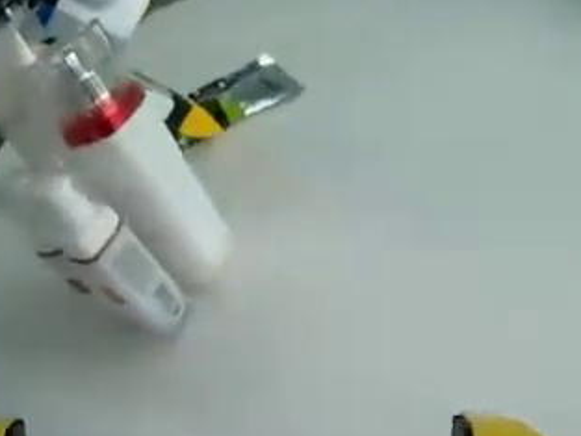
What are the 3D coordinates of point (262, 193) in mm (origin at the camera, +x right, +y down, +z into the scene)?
(-20, -18, 287)

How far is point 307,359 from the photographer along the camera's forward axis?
189 mm

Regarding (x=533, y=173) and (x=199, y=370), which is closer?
(x=199, y=370)

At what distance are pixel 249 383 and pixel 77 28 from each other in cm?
27.0

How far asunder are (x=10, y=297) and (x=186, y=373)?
0.229 meters

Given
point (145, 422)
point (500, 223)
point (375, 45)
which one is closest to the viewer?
point (145, 422)

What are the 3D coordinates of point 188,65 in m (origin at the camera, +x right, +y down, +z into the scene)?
(-0.149, -0.235, 0.555)

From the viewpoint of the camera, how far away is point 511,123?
0.878ft

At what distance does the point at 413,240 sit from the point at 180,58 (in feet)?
1.748

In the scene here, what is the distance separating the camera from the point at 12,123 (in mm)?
169

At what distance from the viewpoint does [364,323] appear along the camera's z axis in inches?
7.65

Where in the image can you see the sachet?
(244, 89)

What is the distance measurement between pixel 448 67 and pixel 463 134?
0.370 ft

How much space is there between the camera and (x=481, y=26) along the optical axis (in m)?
0.398

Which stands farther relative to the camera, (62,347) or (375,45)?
(375,45)

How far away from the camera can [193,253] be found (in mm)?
218

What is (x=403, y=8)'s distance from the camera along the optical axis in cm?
49.0

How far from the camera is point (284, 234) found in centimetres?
25.3
